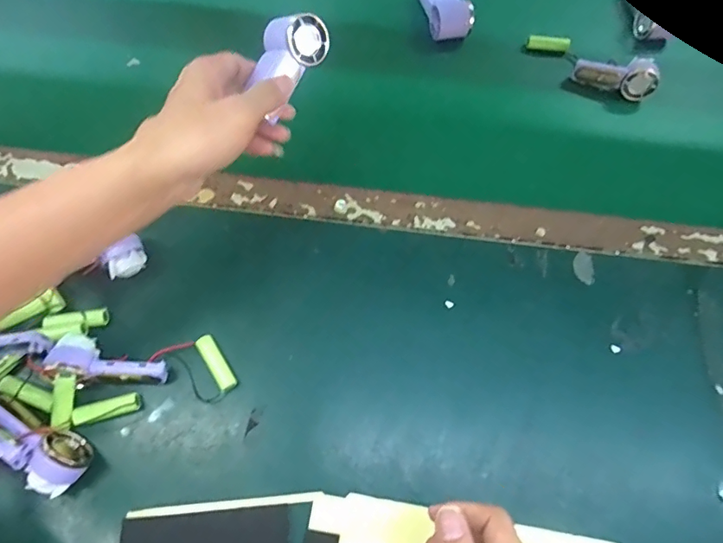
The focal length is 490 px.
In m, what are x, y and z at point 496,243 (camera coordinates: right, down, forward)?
(0.136, -0.028, 0.493)

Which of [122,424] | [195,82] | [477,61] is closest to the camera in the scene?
[195,82]

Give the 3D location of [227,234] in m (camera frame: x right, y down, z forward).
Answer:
(-0.133, -0.037, 0.489)

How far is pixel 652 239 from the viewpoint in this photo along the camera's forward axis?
1.653 ft

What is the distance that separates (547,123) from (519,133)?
0.035 meters

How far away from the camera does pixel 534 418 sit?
0.431m

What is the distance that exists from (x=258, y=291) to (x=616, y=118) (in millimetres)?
471

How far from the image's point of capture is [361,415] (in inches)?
16.50

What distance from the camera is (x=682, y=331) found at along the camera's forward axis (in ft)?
1.547

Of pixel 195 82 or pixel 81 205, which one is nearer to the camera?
pixel 81 205

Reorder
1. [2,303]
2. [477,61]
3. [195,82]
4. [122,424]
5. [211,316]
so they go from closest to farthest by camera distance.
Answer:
[2,303], [195,82], [122,424], [211,316], [477,61]

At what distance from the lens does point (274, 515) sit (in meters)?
0.384

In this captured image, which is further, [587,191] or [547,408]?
[587,191]

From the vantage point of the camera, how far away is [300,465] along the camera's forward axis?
39.9 centimetres

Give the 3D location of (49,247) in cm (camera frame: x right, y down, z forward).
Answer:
(-19.7, -1.5, 31.0)

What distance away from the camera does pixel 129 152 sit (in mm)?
324

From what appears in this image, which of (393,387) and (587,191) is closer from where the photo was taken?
(393,387)

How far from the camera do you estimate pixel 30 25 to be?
0.587 metres

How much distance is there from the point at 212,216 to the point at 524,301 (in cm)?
31.7

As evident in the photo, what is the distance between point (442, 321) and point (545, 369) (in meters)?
0.102

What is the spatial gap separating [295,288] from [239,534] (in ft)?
0.689

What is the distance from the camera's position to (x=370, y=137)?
0.649 m

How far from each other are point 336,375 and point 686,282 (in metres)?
0.358
